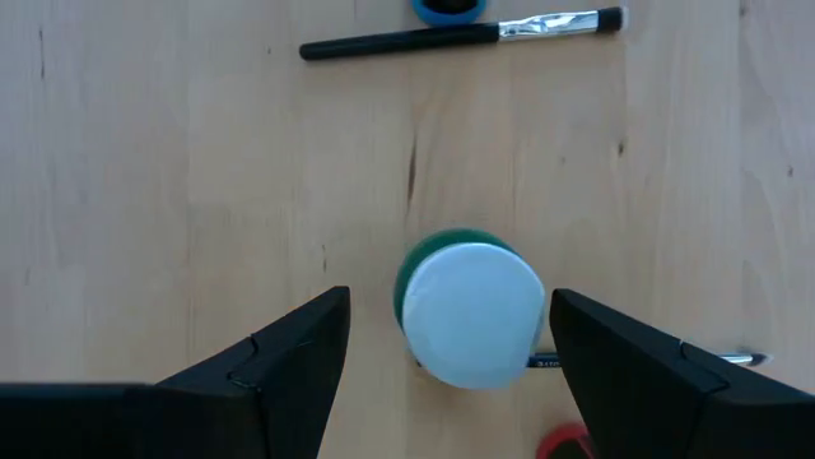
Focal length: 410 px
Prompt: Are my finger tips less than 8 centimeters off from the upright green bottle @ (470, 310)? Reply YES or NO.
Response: YES.

